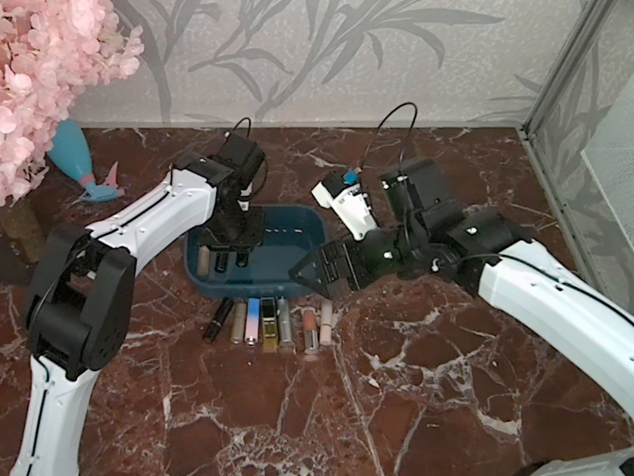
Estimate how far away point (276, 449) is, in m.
0.82
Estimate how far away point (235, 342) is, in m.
0.92
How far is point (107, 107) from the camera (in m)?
1.24
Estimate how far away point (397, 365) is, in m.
0.90
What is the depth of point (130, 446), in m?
0.82
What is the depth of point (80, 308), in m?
0.57
